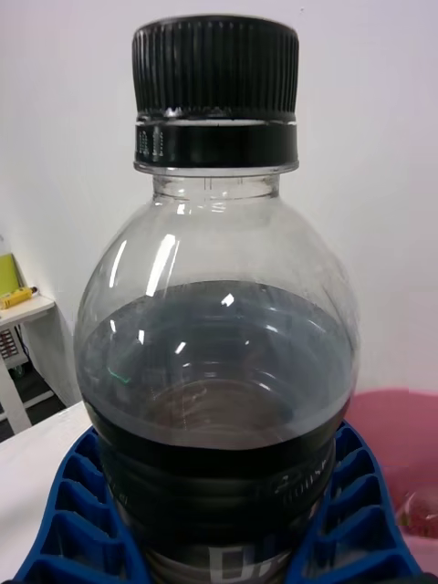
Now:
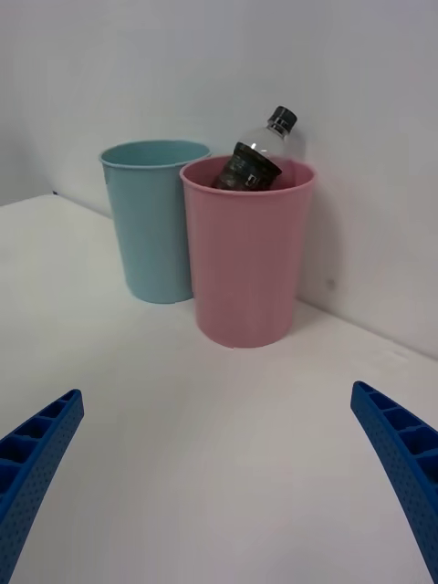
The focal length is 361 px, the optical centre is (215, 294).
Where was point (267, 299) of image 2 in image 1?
out of view
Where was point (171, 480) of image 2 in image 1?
out of view
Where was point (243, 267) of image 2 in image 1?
out of view
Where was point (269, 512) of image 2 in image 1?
out of view
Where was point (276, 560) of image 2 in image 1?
out of view
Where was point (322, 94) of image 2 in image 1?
out of view
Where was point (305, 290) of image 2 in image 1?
out of view
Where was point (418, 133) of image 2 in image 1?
out of view
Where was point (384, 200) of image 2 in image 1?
out of view
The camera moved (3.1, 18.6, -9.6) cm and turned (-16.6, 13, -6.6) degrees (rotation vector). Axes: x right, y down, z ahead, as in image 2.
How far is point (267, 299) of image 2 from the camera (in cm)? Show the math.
Same point in image 1: out of view, so can't triangulate
Estimated depth ≈ 46.0 cm
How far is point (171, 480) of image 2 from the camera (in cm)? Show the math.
Same point in image 1: out of view, so can't triangulate
Estimated depth ≈ 34.6 cm
